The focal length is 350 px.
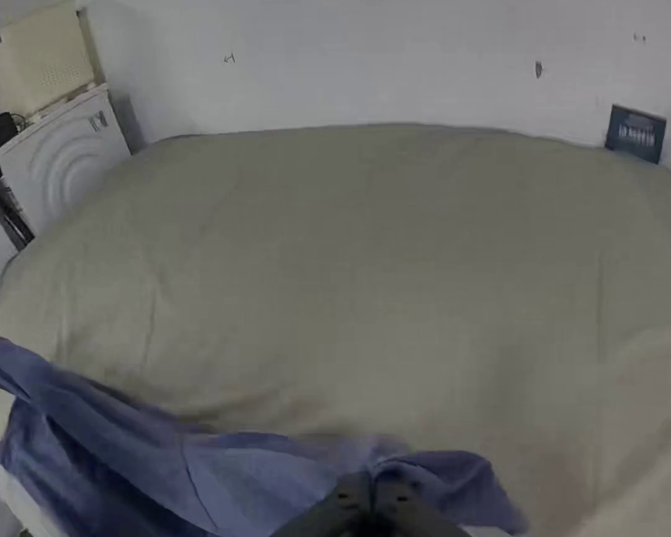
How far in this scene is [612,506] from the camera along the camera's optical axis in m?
0.179

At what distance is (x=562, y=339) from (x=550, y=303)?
0.178ft

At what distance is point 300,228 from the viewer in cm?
56.4

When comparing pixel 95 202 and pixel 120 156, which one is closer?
pixel 95 202

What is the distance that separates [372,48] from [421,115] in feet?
0.815

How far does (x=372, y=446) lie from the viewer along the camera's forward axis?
0.276 meters

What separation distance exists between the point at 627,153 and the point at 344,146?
80.0cm

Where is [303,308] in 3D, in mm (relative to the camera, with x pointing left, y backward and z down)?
(39, -423, 47)

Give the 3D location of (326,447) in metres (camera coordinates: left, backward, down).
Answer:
(0.011, -0.283, 0.157)

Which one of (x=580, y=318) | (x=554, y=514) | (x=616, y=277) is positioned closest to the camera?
(x=554, y=514)

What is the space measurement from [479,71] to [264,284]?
0.832 m

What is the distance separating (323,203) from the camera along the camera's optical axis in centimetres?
62.0

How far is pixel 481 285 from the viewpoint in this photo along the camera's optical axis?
399 mm

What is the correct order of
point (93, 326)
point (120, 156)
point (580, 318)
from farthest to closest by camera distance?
point (120, 156), point (93, 326), point (580, 318)

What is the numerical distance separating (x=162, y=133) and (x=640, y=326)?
174.2 cm

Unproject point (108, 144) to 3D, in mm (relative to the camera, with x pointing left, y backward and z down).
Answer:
(975, -1283, -561)

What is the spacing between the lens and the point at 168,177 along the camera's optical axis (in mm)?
927

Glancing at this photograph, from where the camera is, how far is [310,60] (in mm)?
1005

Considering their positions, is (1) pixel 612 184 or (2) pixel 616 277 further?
(1) pixel 612 184

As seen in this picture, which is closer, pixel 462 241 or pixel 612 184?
pixel 462 241

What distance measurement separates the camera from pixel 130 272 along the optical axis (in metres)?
0.571

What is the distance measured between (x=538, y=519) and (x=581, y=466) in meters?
0.063

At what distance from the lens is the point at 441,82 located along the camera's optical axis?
90.0 centimetres
